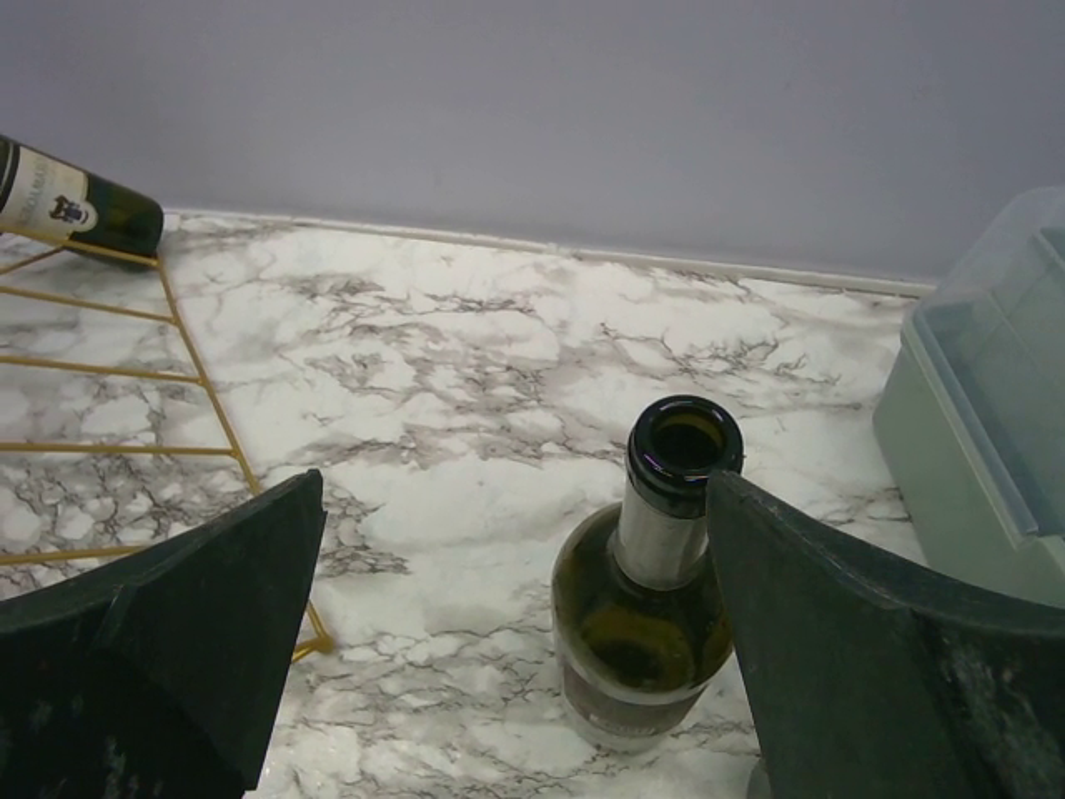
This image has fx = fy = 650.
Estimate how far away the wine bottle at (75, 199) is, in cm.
59.1
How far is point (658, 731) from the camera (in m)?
0.297
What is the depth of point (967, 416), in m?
0.359
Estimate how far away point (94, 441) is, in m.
0.522
